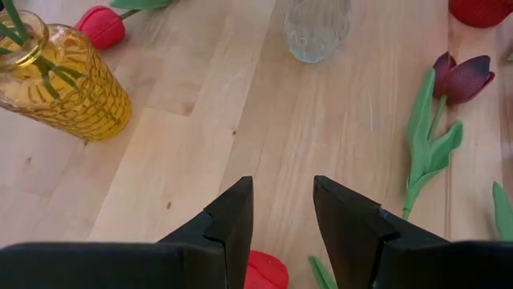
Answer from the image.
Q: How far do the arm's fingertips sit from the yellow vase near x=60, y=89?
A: The fingertips are 16.7 cm from the yellow vase near x=60, y=89.
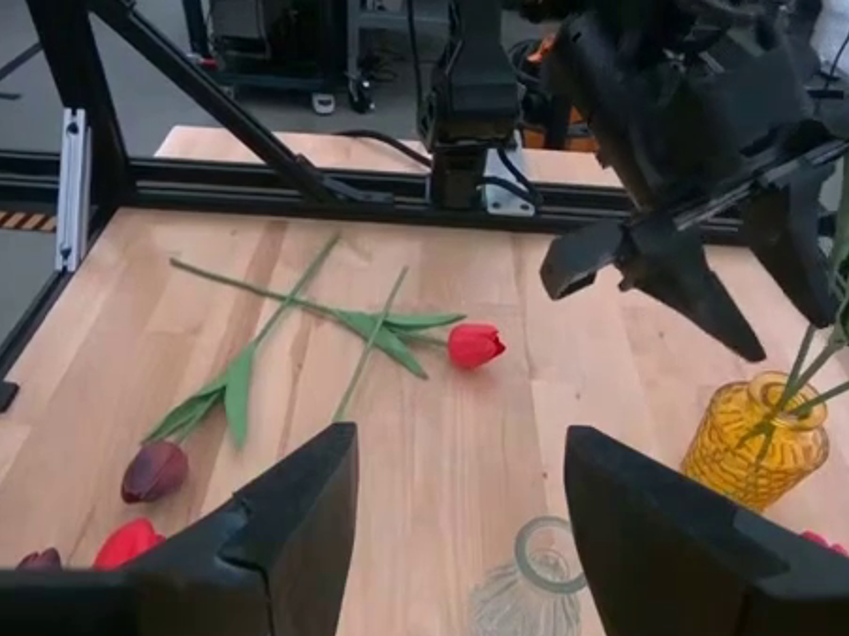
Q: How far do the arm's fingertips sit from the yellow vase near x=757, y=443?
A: The fingertips are 34.0 cm from the yellow vase near x=757, y=443.
